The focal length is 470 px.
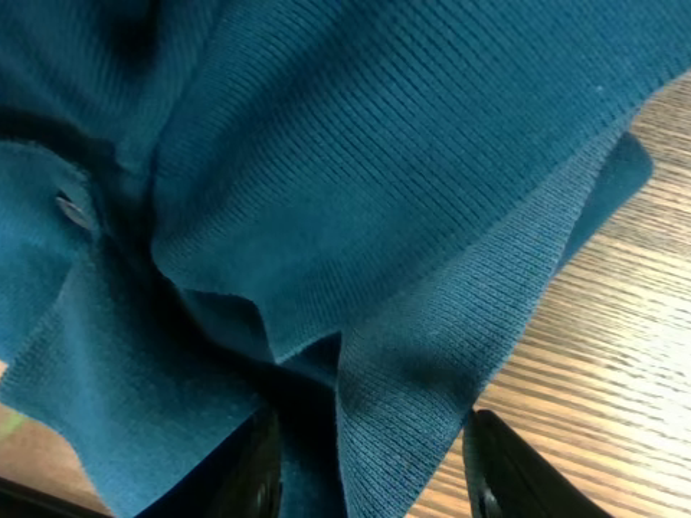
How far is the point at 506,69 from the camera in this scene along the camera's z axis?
0.219 ft

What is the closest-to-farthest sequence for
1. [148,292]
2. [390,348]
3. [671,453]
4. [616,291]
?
[390,348] → [148,292] → [616,291] → [671,453]

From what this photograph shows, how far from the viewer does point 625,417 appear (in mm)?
164

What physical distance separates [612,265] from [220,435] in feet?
0.41

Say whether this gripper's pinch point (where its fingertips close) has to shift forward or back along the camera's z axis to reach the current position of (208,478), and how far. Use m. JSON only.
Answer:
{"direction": "back", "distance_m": 0.029}

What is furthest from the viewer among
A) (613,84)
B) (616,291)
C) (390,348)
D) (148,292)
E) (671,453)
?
(671,453)

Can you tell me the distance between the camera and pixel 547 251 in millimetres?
88

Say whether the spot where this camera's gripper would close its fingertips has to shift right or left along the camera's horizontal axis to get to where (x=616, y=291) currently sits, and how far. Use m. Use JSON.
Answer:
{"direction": "right", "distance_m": 0.080}

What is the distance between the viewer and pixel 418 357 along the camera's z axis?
94 millimetres

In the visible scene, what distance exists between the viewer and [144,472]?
122 millimetres

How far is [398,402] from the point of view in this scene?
0.10 m

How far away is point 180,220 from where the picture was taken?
10.4cm

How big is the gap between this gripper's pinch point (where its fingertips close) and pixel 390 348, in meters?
0.02

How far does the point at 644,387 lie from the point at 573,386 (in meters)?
0.02

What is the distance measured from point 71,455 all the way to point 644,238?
0.32 m

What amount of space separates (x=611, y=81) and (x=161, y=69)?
77 millimetres

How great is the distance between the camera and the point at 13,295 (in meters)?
0.14

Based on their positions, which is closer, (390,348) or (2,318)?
(390,348)

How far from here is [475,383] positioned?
95 mm

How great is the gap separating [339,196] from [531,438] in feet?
0.48

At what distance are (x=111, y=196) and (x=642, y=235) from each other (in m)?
0.14

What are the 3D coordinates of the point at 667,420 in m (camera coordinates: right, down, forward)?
(0.117, 0.059, 0.159)

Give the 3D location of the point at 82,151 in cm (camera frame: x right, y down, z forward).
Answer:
(-5.5, -2.3, 10.2)

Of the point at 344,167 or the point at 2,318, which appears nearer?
the point at 344,167

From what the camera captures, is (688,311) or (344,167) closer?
(344,167)

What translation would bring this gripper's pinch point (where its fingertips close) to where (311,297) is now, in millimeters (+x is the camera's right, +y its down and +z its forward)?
(-14, -27, 5)

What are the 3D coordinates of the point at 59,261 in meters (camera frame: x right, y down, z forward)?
(-0.073, 0.001, 0.126)
